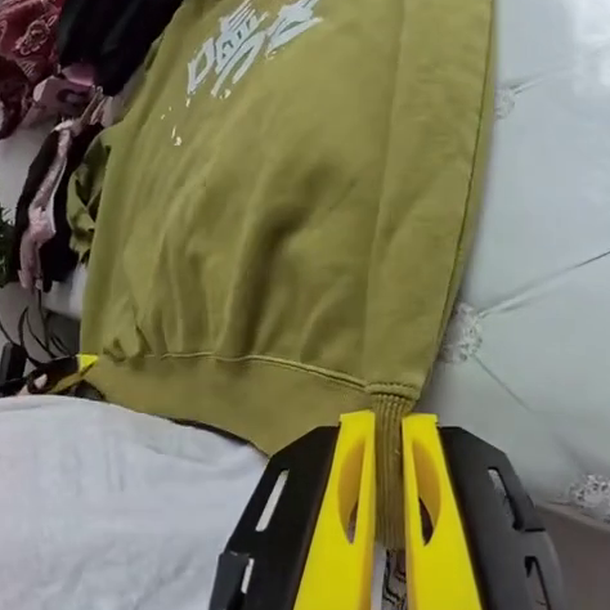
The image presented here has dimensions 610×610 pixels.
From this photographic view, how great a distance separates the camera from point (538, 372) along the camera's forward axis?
0.493 ft

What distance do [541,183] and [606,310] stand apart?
77 millimetres

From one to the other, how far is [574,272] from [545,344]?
0.040m

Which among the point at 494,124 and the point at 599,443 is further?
the point at 494,124

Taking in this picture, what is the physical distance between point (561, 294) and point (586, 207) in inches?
1.94

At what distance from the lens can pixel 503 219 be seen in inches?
6.96

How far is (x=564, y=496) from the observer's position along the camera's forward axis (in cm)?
13.5

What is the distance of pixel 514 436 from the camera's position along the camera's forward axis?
15.4 centimetres

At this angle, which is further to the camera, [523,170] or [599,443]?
[523,170]

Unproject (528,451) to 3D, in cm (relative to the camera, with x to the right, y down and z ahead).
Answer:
(11.4, 6.9, 14.8)

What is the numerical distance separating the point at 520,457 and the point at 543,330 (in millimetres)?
68

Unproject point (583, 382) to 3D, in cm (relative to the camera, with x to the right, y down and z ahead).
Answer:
(13.2, 2.8, 13.5)

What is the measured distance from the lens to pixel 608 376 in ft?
0.418

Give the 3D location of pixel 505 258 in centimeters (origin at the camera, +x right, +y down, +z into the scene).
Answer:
(10.1, -3.0, 17.2)

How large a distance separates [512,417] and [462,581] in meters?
0.131

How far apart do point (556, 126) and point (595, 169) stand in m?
0.035

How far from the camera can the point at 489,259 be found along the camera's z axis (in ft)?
0.582

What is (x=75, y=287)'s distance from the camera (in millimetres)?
873

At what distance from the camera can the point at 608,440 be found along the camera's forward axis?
4.79 inches

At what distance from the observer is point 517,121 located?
0.596 ft
